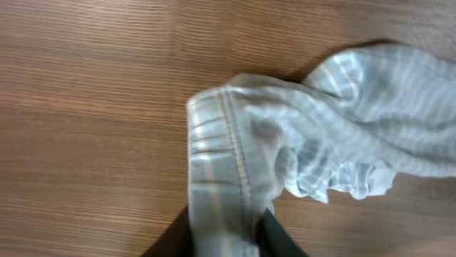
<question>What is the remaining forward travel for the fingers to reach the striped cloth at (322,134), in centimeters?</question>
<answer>Close to 9 cm.</answer>
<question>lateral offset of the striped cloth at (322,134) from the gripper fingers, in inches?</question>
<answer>Estimate: 3 in right.</answer>
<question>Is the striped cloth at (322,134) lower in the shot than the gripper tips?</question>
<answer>No.</answer>
